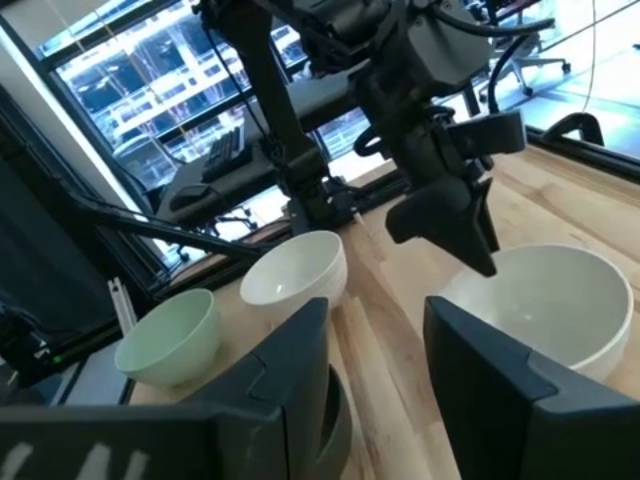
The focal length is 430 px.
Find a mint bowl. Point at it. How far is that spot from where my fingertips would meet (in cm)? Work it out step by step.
Where the fingertips would meet: pixel (381, 316), depth: about 10.9 cm
Mint bowl: pixel (168, 331), depth: about 63.6 cm
Forward = object depth - fingertip depth = 63.6 - 10.9 = 52.7 cm
Right of the fingertips: about -26.2 cm
Down from the fingertips: about 11.2 cm
Straight-line distance = sqrt(forward^2 + right^2 + down^2) = sqrt(52.7^2 + (-26.2)^2 + 11.2^2) = 59.9 cm
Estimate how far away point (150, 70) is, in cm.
347.5
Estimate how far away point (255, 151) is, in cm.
124.2
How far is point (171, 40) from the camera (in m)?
3.428
